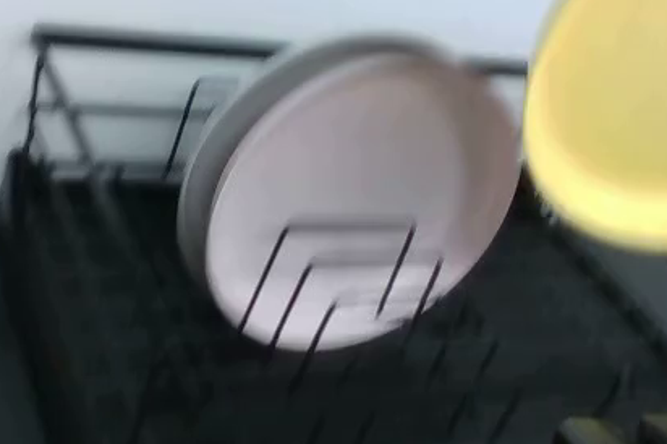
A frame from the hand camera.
Query: Quick one: is the plate at x=382, y=166 under 5 in wide? Answer yes or no.
Result: No
Query: Along the viewing direction, how far away is the plate at x=382, y=166 (inches)? Answer in a sentence.
Result: I'd estimate 21.2 in.
